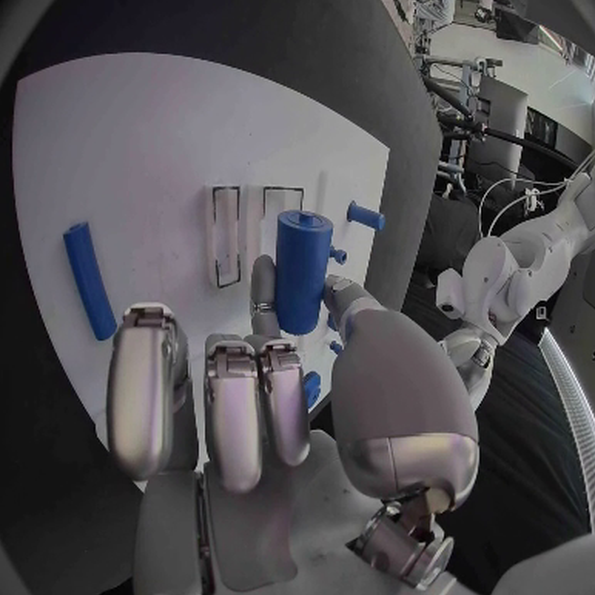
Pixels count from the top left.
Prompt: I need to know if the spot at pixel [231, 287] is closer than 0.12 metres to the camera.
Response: No

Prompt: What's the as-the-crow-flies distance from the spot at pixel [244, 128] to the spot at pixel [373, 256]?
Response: roughly 28.9 centimetres

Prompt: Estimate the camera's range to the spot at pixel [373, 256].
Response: The camera is 35.3 centimetres from the spot at pixel [373, 256].

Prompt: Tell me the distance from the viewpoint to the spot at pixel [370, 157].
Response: Depth: 24.3 centimetres.

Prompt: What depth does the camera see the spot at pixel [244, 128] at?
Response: I'd say 12.4 centimetres.

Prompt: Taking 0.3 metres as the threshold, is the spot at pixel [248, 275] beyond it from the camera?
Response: No

